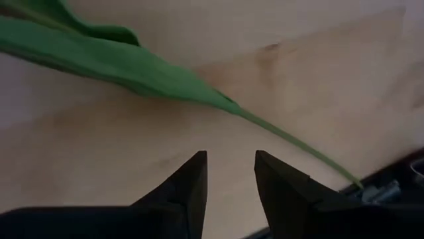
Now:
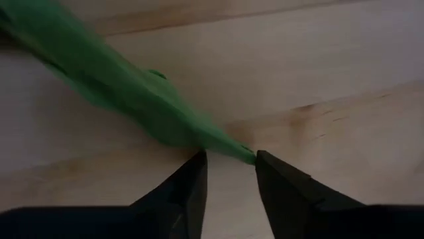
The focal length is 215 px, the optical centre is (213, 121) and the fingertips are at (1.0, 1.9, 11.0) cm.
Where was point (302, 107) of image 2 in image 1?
[267, 45]
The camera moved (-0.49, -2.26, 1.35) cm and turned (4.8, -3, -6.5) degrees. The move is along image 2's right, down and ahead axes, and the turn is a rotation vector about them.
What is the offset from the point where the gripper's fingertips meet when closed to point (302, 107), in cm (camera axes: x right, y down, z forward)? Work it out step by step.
Match in image 1: (267, 45)
Lens distortion: small
With the camera's turn undone = (267, 45) rotated by (-4.8, 3, 6.5) degrees = (285, 71)
Disparity in y = 71 - 107 = -36 px
Pixels from centre = 71 - 121 = -50 px
Depth = (focal length · move down - pixels from centre · move ahead) / disparity = (215 · (-2.26) - (-50) · 1.35) / (-36) = (-485.9 - (-67.5)) / (-36) = -418.4 / (-36) = 11.6 cm
Right of the camera = (x - centre x) · depth / focal length = (302 - 213) · 11.6 / 215 = 4.8 cm
Down from the camera = (y - centre y) · depth / focal length = (107 - 121) · 11.6 / 215 = -0.8 cm
Offset = (right, down, depth) - fingertips = (4.8, -0.8, 11.6) - (1.0, 1.9, 11.0) = (3.8, -2.7, 0.6) cm
If I closed now, would that point be between the fingertips? no
